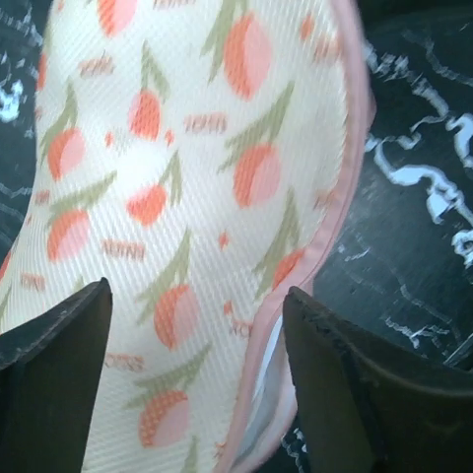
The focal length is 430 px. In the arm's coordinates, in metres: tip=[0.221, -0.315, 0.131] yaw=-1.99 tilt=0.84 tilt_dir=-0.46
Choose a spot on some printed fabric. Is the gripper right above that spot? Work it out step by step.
Printed fabric: pixel (184, 148)
Going straight down, the gripper lands at: (192, 278)
Gap right in the image ≈ -0.003 m
Gap up in the image ≈ 0.058 m
Image right, in the arm's axes = (cos(yaw), sin(yaw)) = (cos(-1.99), sin(-1.99)) = (-0.407, -0.913)
Image up, in the arm's axes = (-sin(yaw), cos(yaw)) = (0.913, -0.407)
Move = gap right * image right + gap up * image up = -0.003 * (-0.407, -0.913) + 0.058 * (0.913, -0.407) = (0.054, -0.021) m
New position = tip + move = (0.221, -0.315) + (0.054, -0.021) = (0.275, -0.336) m
Distance to move = sqrt(0.054^2 + (-0.021)^2) = 0.058 m
Lined up (within 0.02 m)? 0.058 >= 0.02, so no
